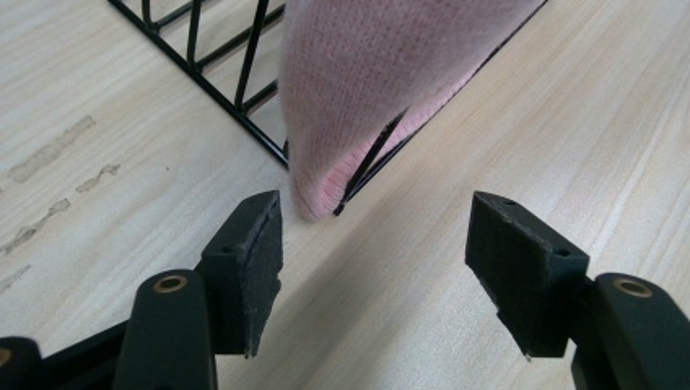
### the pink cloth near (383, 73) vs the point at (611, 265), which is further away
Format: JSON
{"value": "point at (611, 265)"}

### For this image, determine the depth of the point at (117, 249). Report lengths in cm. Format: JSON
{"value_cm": 14.2}

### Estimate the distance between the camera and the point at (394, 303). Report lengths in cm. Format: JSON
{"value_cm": 14.7}

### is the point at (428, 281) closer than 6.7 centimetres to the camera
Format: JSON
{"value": false}

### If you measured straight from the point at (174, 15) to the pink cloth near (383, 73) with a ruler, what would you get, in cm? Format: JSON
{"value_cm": 15.8}

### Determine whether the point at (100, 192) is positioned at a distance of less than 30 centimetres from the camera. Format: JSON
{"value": true}

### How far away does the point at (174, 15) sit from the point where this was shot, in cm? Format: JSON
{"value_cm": 17.9}

